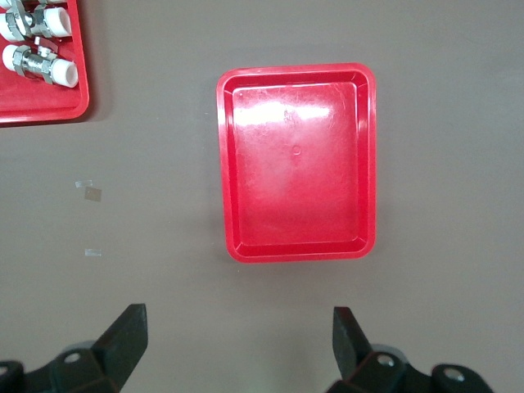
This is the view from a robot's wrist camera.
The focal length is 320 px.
Prompt: Which way should you move, and how far in each direction, so you point directly at the tray @ <297, 126>, in millimeters?
Response: right: 73 millimetres and up: 138 millimetres

